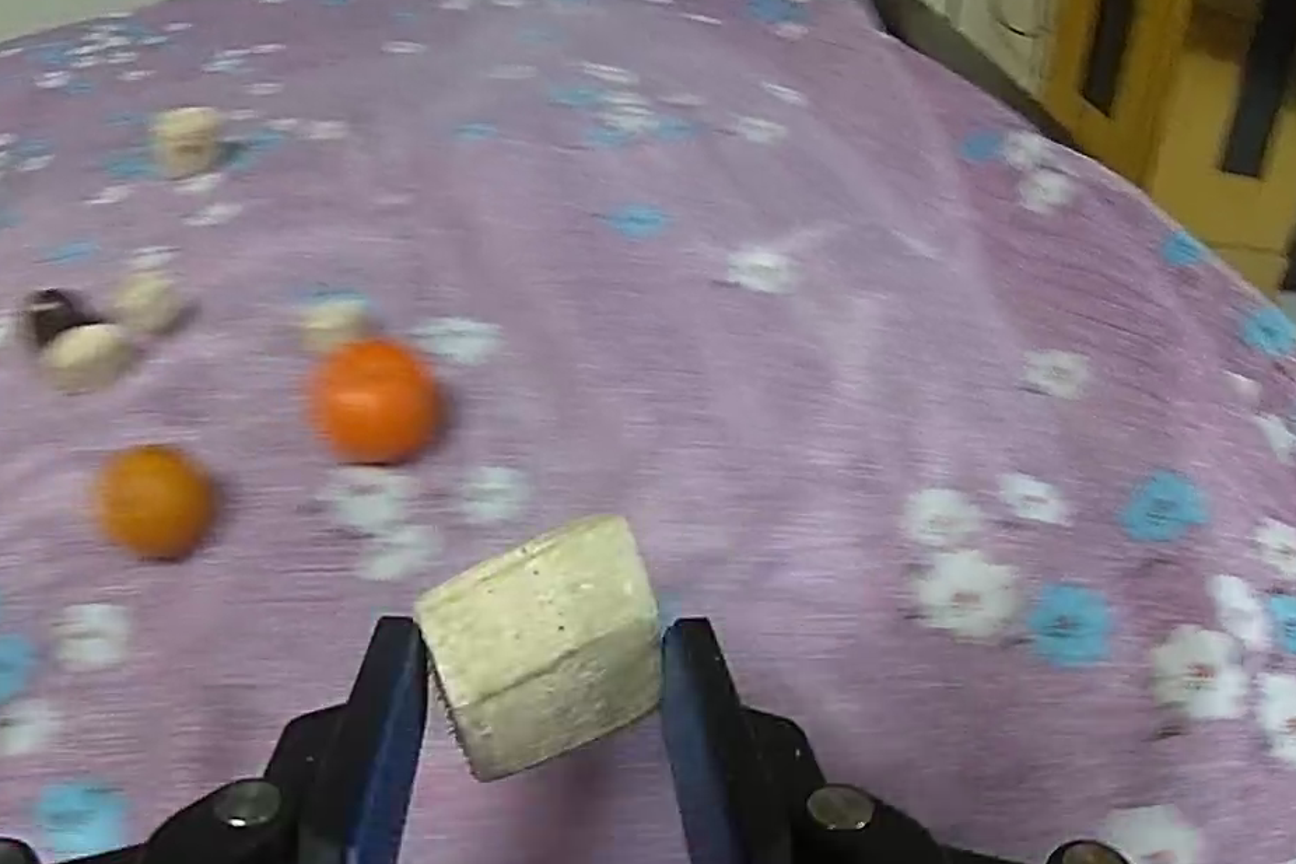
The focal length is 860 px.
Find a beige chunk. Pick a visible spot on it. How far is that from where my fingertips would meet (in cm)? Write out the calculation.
Where the fingertips would meet: pixel (544, 667), depth ≈ 12.9 cm
Beige chunk: pixel (543, 640), depth ≈ 10.9 cm
Forward = object depth − fingertip depth = 10.9 − 12.9 = -2.0 cm
Right of the fingertips ≈ 0.0 cm
Down from the fingertips ≈ -0.9 cm
Straight-line distance = √(forward² + right² + down²) = √((-2.0)² + 0.0² + (-0.9)²) = 2.2 cm
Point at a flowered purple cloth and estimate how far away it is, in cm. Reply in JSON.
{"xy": [1009, 500], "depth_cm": 19.5}
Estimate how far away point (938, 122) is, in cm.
35.8
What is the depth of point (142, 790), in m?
0.164
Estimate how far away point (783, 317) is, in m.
0.264
